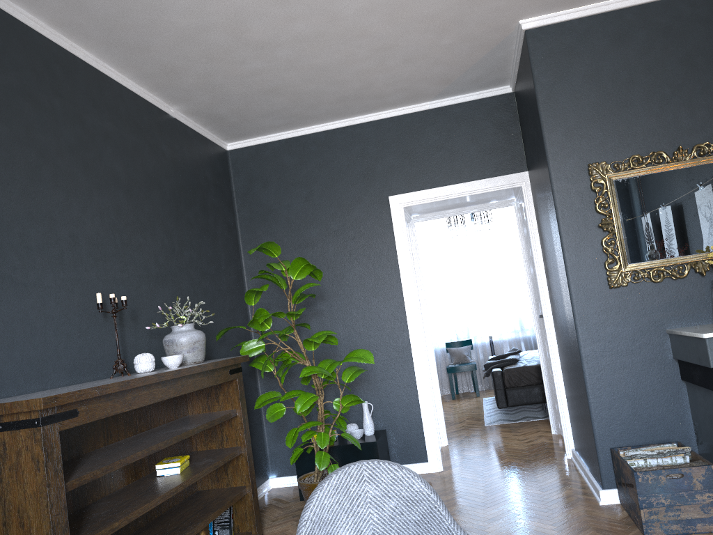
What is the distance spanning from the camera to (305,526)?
73.9 inches

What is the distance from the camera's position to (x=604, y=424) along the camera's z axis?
370 cm

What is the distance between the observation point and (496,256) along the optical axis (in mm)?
9403

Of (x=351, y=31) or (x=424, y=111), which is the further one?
(x=424, y=111)

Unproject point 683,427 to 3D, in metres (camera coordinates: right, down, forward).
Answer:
(1.92, 0.88, 3.62)

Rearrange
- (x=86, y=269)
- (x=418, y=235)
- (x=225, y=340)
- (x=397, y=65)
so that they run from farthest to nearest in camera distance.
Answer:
(x=418, y=235) → (x=225, y=340) → (x=397, y=65) → (x=86, y=269)

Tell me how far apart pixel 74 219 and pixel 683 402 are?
3.55 meters

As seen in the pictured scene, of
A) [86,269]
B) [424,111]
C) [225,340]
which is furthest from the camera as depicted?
[424,111]

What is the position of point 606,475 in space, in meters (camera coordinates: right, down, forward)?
(1.50, 1.18, 3.69)

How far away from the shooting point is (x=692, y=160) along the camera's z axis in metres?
3.65

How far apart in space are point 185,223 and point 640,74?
3.14m

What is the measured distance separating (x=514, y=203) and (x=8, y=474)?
483cm

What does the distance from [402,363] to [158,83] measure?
2.79 m

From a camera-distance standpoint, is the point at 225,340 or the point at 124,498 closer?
the point at 124,498

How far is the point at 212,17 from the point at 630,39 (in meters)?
2.50

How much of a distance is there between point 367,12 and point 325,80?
3.03 feet

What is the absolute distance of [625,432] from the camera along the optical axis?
368 cm

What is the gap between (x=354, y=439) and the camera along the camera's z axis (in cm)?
405

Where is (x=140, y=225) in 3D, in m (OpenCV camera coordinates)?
(-1.33, -0.32, 3.80)

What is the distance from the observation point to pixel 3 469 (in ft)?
7.00

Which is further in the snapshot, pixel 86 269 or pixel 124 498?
pixel 86 269

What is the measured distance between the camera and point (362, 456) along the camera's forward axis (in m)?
4.58

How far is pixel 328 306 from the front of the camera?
523cm
